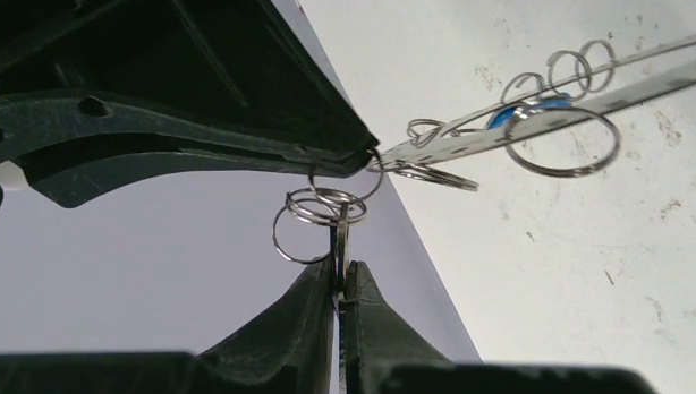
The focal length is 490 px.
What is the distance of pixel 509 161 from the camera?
0.443 meters

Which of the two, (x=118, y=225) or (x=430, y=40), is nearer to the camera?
(x=430, y=40)

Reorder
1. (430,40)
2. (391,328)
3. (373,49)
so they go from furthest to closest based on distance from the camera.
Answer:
1. (373,49)
2. (430,40)
3. (391,328)

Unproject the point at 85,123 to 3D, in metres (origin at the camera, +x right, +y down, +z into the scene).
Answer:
(-0.079, -0.022, 0.150)

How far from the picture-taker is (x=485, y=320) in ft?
2.069

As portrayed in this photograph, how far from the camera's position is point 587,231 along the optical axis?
37.7 cm

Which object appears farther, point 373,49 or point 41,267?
point 41,267

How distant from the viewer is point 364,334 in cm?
8.7

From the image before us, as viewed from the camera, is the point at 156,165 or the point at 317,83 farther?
the point at 156,165

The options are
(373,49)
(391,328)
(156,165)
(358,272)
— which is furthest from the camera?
(373,49)

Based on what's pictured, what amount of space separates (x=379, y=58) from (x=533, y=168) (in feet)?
0.981

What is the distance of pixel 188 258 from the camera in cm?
73.0

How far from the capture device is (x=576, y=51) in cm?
32.1

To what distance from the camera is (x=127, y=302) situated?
700 mm

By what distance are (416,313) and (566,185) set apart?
1.402 feet

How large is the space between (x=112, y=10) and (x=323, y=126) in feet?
0.234

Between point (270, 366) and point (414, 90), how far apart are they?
52.9cm

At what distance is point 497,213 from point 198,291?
0.448 m

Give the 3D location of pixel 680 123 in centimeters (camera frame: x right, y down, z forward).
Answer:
(18.7, -4.1, 27.0)

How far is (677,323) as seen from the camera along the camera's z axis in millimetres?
324

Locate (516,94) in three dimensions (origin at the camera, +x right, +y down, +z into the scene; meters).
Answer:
(0.137, -0.083, 0.397)

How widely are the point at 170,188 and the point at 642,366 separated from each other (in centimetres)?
65.1

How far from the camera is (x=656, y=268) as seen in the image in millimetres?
324
